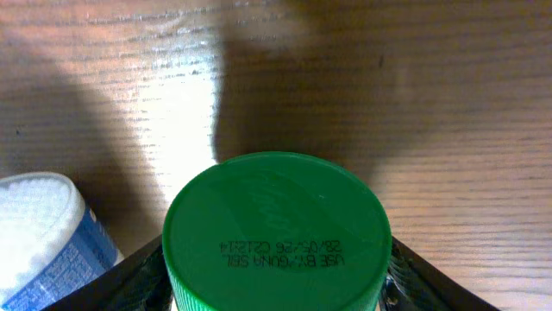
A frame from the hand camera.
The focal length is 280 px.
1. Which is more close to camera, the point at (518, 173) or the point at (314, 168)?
the point at (314, 168)
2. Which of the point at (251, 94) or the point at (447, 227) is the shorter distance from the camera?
the point at (251, 94)
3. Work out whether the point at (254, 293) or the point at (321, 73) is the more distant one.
the point at (321, 73)
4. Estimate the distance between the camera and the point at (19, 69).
9.8 cm
